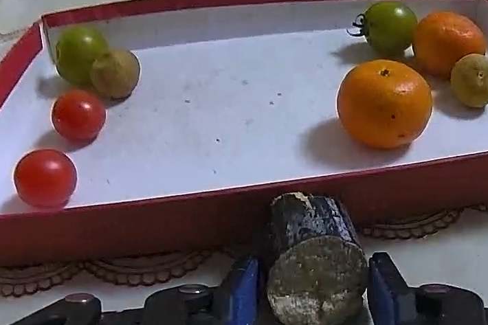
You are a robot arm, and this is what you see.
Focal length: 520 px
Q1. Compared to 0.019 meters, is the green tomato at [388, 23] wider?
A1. yes

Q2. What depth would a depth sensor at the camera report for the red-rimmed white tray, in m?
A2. approximately 0.257 meters

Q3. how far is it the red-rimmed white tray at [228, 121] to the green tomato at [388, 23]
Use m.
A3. approximately 0.114 meters

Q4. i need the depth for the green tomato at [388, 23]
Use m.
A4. approximately 0.299 meters

